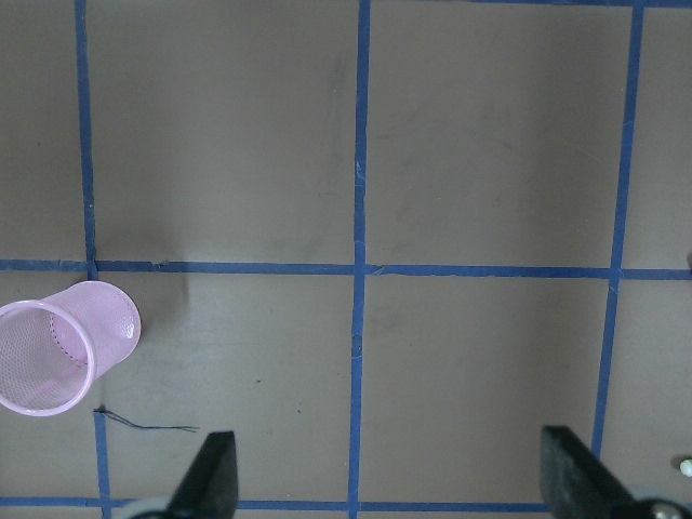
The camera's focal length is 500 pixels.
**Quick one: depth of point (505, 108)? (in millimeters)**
443 mm

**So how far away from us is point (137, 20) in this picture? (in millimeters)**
430 mm

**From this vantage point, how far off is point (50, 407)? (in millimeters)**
383 mm

